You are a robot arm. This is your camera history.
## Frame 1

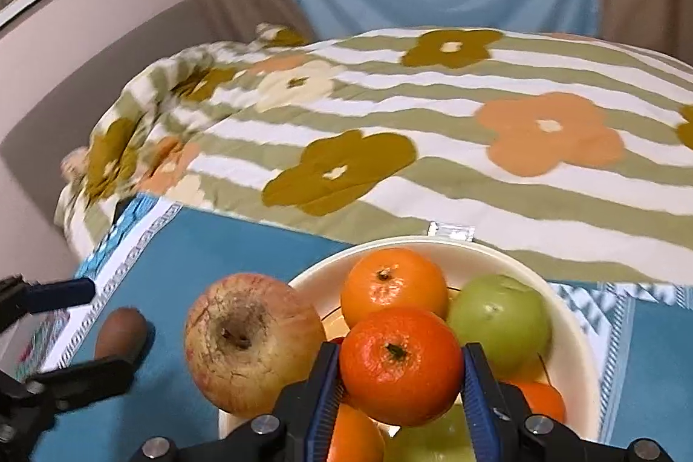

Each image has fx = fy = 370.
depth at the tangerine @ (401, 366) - 10.1 cm
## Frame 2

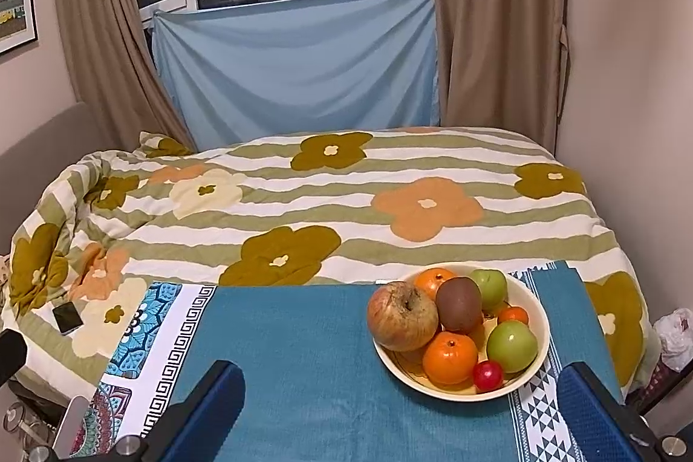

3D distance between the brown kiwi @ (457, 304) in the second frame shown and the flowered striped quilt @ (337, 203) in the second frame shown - 68.6 cm
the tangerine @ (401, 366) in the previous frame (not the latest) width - 3.7 cm
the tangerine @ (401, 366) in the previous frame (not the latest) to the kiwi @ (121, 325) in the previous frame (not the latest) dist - 27.5 cm
